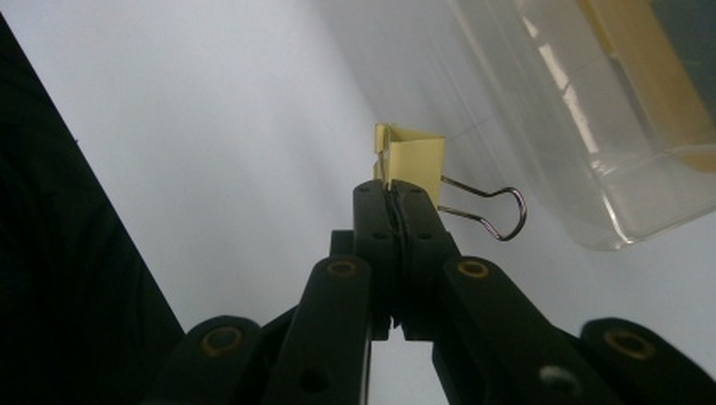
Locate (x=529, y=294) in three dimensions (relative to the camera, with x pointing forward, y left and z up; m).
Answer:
(0.228, -0.107, -0.058)

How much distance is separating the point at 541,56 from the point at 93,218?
37.3 centimetres

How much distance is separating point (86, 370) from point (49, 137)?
8.39 inches

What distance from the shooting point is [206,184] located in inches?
9.55

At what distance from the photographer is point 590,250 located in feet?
0.727

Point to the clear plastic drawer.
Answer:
(591, 127)

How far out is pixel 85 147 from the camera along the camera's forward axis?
24.8 cm

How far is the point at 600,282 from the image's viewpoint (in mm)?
223

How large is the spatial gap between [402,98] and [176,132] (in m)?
0.149

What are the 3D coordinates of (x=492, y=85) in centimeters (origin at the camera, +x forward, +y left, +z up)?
(21.9, -8.1, 7.0)

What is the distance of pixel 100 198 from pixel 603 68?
393 millimetres

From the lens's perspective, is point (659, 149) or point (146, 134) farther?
point (146, 134)

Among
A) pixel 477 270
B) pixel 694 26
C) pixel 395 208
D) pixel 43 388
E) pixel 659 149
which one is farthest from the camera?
pixel 43 388

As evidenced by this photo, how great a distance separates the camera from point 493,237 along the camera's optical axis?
0.746 ft

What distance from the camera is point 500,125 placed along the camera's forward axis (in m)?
0.221

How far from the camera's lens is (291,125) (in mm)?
234

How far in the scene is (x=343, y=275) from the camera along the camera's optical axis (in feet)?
0.234

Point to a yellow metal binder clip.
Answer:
[411,159]

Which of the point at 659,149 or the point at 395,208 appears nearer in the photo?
the point at 395,208
